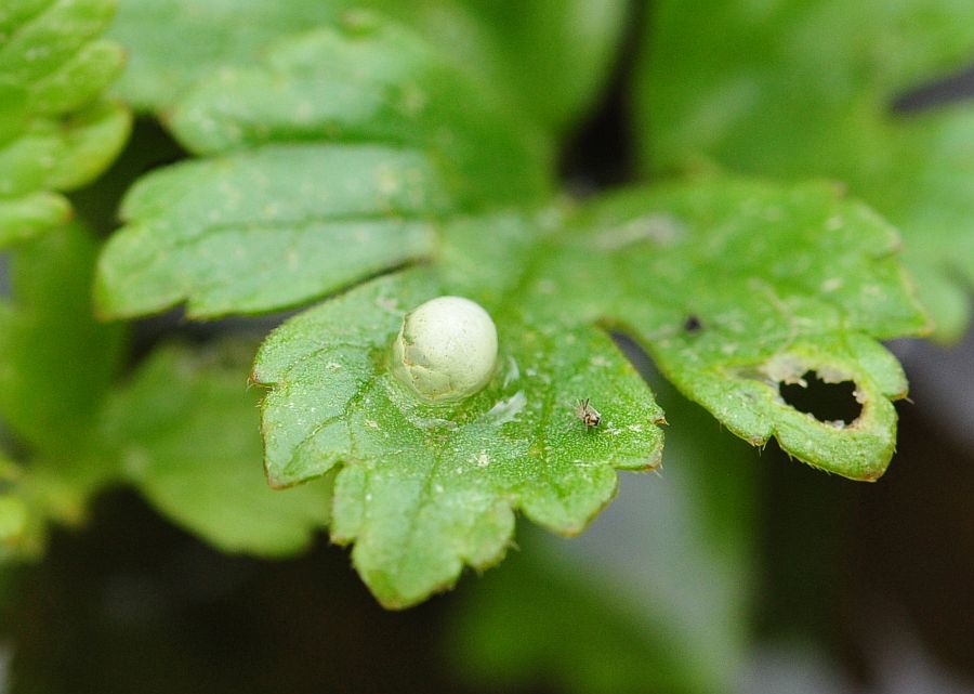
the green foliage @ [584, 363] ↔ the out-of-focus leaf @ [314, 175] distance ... 14mm
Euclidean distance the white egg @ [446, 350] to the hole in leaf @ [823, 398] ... 15mm
